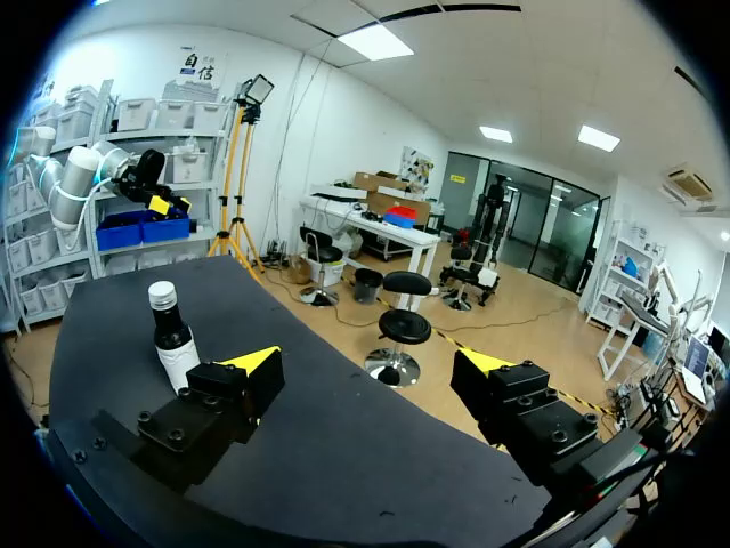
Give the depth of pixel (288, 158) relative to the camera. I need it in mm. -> approximately 2332 millimeters
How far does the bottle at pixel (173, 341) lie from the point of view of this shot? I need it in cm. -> approximately 22.3 centimeters
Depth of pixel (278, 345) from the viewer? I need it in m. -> approximately 0.465 meters
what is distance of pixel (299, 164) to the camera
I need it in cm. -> approximately 247.4 centimeters
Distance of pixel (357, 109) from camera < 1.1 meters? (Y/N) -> N
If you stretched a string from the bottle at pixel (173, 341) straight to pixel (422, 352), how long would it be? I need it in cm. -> approximately 167.8 centimeters
